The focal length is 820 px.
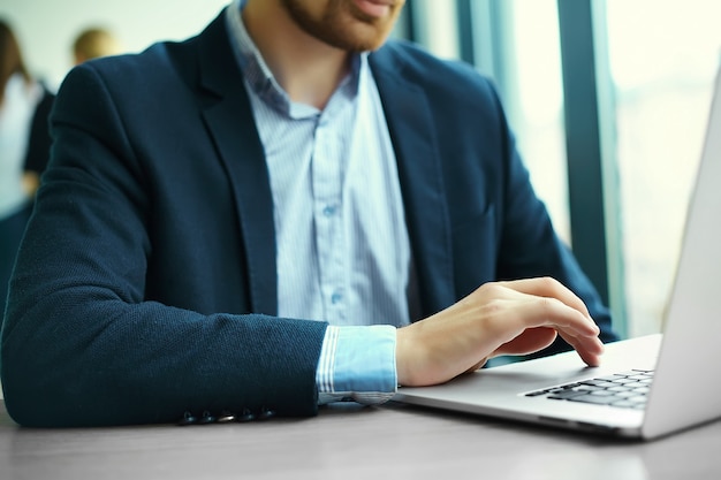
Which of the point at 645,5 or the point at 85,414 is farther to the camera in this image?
the point at 645,5

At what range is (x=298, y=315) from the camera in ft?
4.34

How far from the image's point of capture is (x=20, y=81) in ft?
11.2

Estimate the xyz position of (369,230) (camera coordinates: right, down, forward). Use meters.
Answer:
(0.01, -0.02, 1.37)

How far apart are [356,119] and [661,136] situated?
0.98 meters

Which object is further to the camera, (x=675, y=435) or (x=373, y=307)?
(x=373, y=307)

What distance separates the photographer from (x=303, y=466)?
1.89 feet

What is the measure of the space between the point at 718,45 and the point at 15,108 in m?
2.73

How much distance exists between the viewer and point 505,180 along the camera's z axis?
1.47 meters

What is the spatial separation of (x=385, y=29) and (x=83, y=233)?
64 centimetres

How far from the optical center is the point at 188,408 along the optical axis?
77cm

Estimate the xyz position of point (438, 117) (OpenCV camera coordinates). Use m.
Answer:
(0.14, -0.22, 1.45)

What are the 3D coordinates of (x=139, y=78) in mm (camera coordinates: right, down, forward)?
(-339, -248, 1263)

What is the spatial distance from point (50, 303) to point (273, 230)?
42 centimetres

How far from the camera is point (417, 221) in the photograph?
134cm

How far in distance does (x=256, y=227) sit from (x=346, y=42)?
1.25 ft

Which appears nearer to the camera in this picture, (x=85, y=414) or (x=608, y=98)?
(x=85, y=414)

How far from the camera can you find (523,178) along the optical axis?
1.50 meters

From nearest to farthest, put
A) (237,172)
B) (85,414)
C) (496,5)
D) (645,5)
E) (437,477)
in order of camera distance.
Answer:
1. (437,477)
2. (85,414)
3. (237,172)
4. (645,5)
5. (496,5)

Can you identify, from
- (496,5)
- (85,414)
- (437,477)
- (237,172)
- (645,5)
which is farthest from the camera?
(496,5)

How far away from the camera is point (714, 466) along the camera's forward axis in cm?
51

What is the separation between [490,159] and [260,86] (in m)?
0.42

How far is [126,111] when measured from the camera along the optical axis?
1197 millimetres
